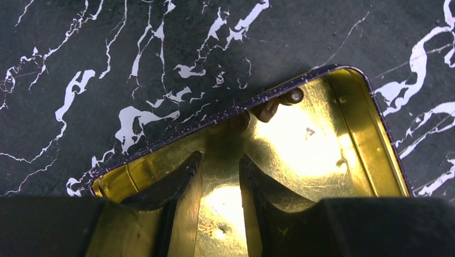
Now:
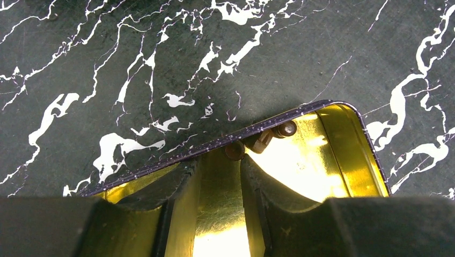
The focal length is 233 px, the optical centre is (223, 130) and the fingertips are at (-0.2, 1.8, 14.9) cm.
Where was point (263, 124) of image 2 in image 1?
[268, 93]
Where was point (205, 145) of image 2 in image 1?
[213, 117]
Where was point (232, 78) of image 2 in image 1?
[242, 45]
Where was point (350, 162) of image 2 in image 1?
[360, 125]
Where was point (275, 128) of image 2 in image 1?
[282, 96]
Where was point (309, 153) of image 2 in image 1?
[319, 119]
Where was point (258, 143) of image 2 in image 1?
[265, 112]
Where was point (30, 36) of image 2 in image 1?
[42, 15]
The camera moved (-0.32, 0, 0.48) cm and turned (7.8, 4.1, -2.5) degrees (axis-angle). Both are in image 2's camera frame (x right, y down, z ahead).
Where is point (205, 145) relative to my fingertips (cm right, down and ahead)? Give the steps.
Same point in image 1: (213, 117)
Lens distortion: small
Without the rotation = (213, 117) rotated by (-7.8, -4.1, 2.5) degrees = (196, 148)
Parallax in x = 196 − 205 = -9 px, too small to triangulate
Depth by eye ≈ 16.0 cm
Right of the camera = (x − centre x) × depth ÷ focal length = (205 − 223) × 16.0 ÷ 233 = -1.2 cm
Down from the camera = (y − centre y) × depth ÷ focal length = (145 − 130) × 16.0 ÷ 233 = 1.0 cm
From the fingertips = (right, down, depth) − fingertips = (-1.2, 1.0, 16.0) − (-0.2, 1.8, 14.9) = (-1.0, -0.8, 1.1) cm
Would the fingertips close on that exact spot? maybe
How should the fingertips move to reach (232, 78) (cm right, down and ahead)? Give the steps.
Same point in image 1: (242, 45)
Lens distortion: small
Without the rotation = (242, 45) rotated by (-7.8, -4.1, 2.5) degrees = (228, 80)
Parallax in x = 228 − 232 = -4 px, too small to triangulate
Depth by eye ≈ 17.2 cm
Right of the camera = (x − centre x) × depth ÷ focal length = (232 − 223) × 17.2 ÷ 233 = 0.7 cm
Down from the camera = (y − centre y) × depth ÷ focal length = (78 − 130) × 17.2 ÷ 233 = -3.8 cm
From the fingertips = (right, down, depth) − fingertips = (0.7, -3.8, 17.2) − (-0.2, 1.8, 14.9) = (0.9, -5.6, 2.3) cm
Would the fingertips close on that exact spot? no
